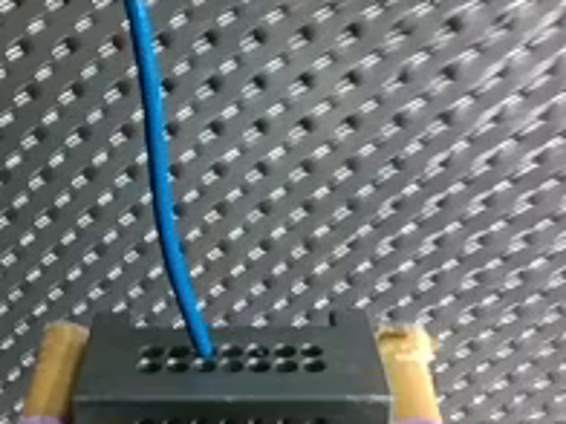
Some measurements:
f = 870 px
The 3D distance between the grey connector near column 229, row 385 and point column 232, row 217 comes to 29.3 centimetres.
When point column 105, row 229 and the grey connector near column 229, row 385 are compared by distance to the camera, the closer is the grey connector near column 229, row 385.
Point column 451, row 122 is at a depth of 38.4 centimetres.
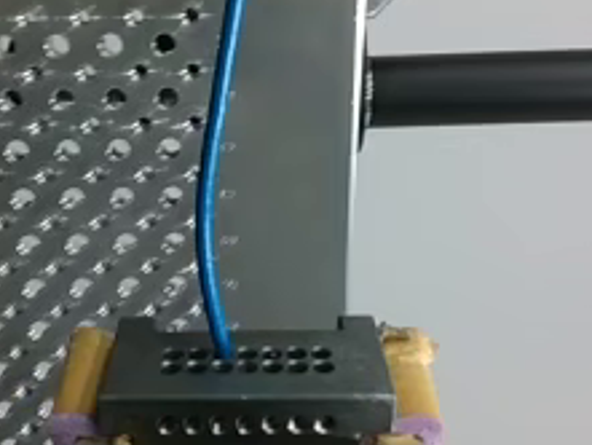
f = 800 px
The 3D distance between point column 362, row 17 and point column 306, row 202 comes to 7.4 centimetres.
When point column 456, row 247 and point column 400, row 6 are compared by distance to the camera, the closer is point column 400, row 6.
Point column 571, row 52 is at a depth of 34.8 centimetres.
